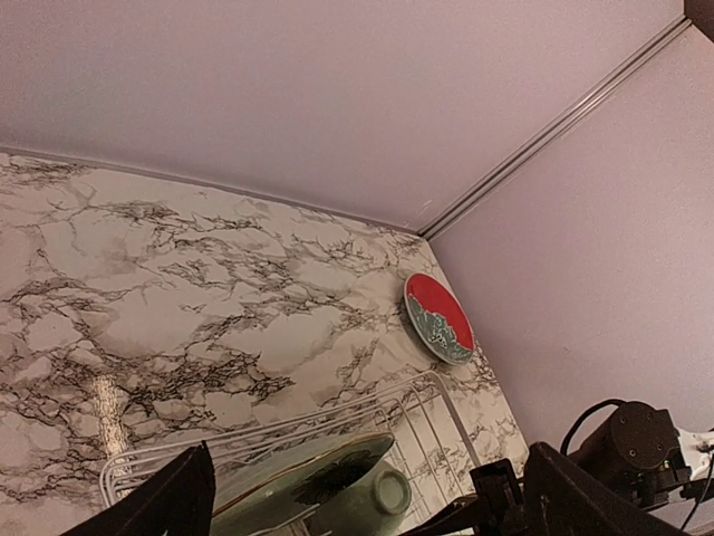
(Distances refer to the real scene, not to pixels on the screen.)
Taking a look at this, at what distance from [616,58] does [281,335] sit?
36.11 inches

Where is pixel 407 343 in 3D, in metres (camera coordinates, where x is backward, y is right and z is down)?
(-0.672, 0.079, 0.123)

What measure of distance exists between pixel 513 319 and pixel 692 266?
1.460ft

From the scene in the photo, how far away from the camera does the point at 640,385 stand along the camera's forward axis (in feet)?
2.090

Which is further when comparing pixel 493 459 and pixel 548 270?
pixel 548 270

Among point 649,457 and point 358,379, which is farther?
point 358,379

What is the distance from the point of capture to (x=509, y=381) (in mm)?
848

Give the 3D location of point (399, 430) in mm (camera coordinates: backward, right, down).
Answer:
(-530, 53, 231)

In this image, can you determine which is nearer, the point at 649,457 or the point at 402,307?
the point at 649,457

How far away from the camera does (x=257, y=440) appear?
1.227 feet

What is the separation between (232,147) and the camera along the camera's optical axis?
1.737 feet

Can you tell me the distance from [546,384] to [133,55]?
976 mm

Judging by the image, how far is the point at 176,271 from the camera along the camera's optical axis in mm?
425

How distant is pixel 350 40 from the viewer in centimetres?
44.5

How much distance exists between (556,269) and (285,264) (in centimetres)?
60.8

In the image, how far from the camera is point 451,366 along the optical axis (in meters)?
0.726

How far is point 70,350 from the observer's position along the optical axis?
284 mm
